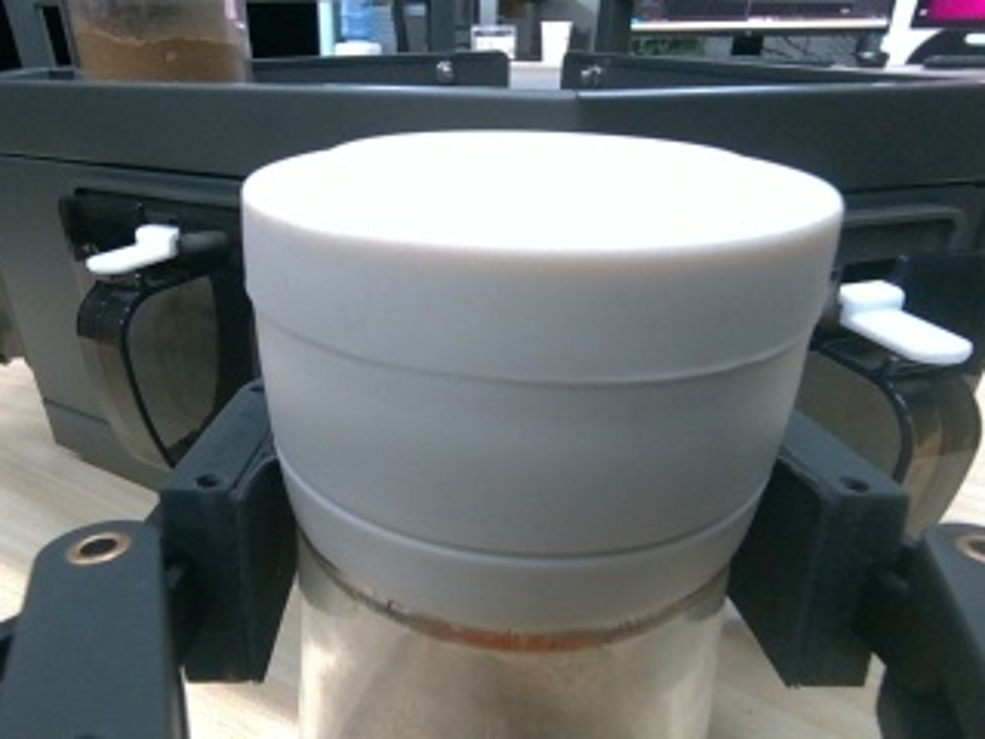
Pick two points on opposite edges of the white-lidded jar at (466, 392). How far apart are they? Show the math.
Physical size ≈ 5.1 cm
Edges: (269, 392), (792, 392)
Size in pixels = 792 - 269 = 523 px
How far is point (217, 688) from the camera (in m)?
0.177
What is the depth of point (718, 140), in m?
0.117
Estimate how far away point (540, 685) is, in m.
0.069
